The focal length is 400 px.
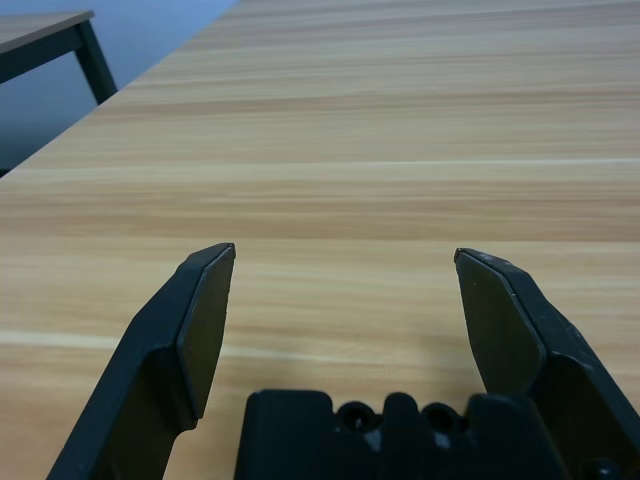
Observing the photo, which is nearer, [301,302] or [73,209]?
[301,302]

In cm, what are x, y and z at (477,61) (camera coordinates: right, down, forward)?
(18.7, -21.5, 46.5)

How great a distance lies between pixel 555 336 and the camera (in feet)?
0.260

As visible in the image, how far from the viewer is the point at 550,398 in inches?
3.13

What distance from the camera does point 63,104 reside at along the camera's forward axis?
1.491m

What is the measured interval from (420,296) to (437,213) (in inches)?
2.81

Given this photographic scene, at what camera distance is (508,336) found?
3.57 inches

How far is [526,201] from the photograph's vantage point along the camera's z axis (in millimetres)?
245

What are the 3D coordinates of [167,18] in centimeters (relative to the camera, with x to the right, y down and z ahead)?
(-49.9, -73.4, 127.8)

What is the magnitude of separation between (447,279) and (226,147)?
22.8 cm

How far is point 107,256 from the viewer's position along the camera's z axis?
0.236 metres

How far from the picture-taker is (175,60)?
0.588 m

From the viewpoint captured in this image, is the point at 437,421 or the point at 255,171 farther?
the point at 255,171

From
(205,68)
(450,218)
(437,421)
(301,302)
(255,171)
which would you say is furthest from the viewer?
(205,68)

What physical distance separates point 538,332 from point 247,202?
0.710ft

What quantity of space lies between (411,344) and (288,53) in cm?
51.2

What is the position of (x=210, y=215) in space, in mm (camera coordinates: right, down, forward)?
(-73, -18, 262)

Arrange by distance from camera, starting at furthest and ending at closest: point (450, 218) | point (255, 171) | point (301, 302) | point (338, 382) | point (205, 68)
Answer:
point (205, 68) → point (255, 171) → point (450, 218) → point (301, 302) → point (338, 382)

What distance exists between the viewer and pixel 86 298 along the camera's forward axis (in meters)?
0.209

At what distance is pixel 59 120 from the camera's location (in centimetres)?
153.2

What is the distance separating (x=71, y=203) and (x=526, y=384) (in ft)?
1.031

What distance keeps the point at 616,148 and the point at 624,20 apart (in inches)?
15.75

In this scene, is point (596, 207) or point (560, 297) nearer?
point (560, 297)
